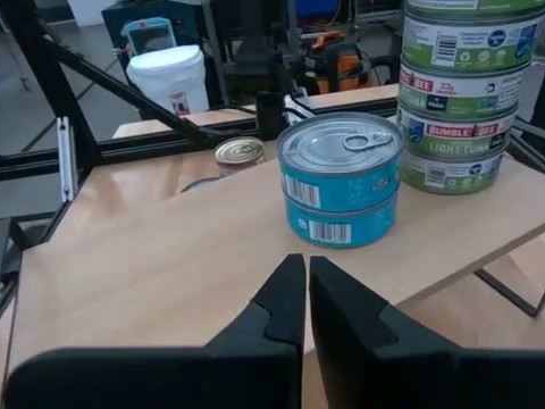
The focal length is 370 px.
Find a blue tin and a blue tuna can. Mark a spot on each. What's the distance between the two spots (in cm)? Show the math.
Blue tin: pixel (345, 231), depth ~ 24.2 cm
Blue tuna can: pixel (340, 148), depth ~ 24.3 cm
Difference in the image plane ~ 5.5 cm
Depth difference = 24.3 - 24.2 = 0.1 cm
Straight-line distance = sqrt(difference in the image plane**2 + depth difference**2) = sqrt(5.5**2 + 0.1**2) = 5.5 cm
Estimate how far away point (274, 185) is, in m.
0.329
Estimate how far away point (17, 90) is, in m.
4.253
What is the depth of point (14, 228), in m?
0.282
